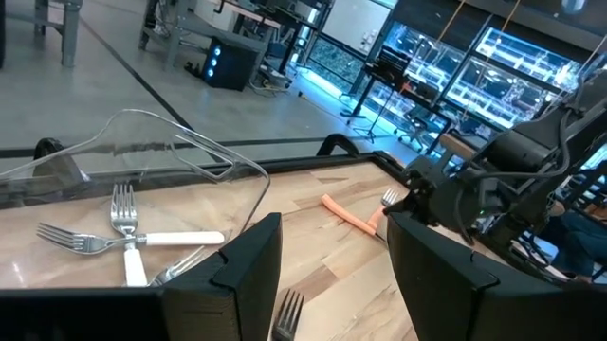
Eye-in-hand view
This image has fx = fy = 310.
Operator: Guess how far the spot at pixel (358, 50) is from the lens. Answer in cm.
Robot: Around 439 cm.
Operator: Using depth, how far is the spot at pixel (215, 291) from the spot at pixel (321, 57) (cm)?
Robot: Around 489 cm.
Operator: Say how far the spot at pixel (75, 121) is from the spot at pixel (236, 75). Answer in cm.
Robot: Around 171 cm.
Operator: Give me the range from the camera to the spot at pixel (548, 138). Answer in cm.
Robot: Around 38 cm.
